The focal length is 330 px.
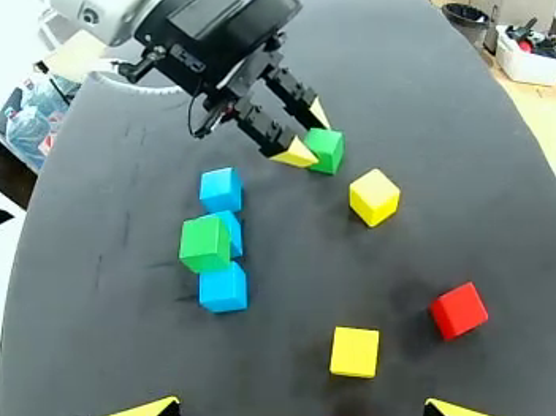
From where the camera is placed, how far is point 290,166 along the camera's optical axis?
32.8 centimetres

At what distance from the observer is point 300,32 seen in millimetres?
479

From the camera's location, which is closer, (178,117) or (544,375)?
(544,375)

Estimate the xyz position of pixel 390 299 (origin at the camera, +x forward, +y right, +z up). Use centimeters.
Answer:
(23.9, 8.7, -6.9)

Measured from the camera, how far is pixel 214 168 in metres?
0.348

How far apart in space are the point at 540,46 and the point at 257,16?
199.5cm

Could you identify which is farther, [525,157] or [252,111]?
[525,157]

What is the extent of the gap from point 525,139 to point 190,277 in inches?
15.10

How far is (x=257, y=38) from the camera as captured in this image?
196 mm

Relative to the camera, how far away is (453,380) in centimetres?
19.5

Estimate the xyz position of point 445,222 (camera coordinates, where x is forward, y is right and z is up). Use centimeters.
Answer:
(26.5, 14.5, -0.7)

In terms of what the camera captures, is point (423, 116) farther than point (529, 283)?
Yes

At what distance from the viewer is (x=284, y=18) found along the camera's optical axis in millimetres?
189

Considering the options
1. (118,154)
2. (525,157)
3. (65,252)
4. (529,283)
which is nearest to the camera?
(529,283)

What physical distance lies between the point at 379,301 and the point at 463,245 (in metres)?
0.090

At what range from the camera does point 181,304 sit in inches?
10.74

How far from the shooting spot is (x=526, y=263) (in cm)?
22.9

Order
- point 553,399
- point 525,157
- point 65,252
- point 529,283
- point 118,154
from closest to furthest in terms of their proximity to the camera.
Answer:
point 553,399, point 529,283, point 525,157, point 65,252, point 118,154

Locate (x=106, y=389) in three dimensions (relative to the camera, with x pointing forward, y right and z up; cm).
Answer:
(24.2, -16.2, -15.6)

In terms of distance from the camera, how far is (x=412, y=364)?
209mm

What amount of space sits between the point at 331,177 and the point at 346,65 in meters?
0.192

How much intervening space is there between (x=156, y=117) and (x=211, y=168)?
0.492 ft

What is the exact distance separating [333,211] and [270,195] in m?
0.062
